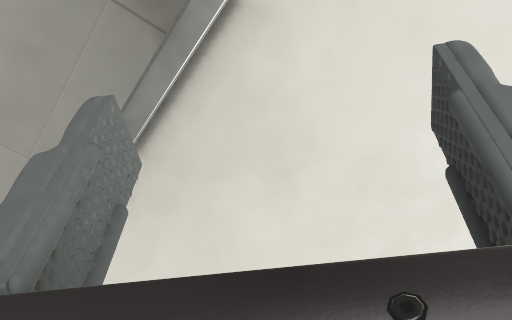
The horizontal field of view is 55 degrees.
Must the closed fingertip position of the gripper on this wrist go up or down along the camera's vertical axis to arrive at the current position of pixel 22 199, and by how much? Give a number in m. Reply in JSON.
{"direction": "down", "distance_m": 0.025}

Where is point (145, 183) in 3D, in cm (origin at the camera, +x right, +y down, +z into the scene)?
(-11.2, 2.4, 49.5)

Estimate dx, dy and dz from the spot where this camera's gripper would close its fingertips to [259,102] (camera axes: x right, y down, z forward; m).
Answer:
(-0.002, -0.035, 0.282)

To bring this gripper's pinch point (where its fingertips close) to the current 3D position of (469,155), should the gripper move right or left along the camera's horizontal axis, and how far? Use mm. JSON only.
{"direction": "right", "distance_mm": 44}

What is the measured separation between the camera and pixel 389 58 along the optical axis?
0.405 meters

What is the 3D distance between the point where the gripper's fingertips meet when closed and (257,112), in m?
0.289

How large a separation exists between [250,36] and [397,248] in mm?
288

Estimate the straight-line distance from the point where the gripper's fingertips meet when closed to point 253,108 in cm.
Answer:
28.7

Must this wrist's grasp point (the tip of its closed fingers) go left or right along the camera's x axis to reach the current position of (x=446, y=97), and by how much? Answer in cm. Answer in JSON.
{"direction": "right", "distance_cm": 4.4}

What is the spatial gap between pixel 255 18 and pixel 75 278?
312 mm

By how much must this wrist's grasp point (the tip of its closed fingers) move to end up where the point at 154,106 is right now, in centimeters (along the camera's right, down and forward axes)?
(-9.1, -3.0, 26.0)

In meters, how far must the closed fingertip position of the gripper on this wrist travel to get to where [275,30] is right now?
0.258

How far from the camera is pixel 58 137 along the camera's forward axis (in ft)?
4.740

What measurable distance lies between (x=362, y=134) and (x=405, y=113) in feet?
0.138

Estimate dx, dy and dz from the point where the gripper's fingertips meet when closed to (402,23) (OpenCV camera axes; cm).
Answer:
(11.0, -9.2, 23.4)

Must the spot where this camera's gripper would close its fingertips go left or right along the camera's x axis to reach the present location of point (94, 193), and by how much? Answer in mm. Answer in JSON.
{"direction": "left", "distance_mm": 49}

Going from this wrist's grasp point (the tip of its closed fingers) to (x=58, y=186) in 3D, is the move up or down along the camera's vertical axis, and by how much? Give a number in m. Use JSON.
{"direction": "down", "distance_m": 0.022}

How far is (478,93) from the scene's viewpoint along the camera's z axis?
0.371 ft

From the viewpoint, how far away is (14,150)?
58.27 inches

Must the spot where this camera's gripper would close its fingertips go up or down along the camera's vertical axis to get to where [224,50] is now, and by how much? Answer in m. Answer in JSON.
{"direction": "up", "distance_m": 0.075}
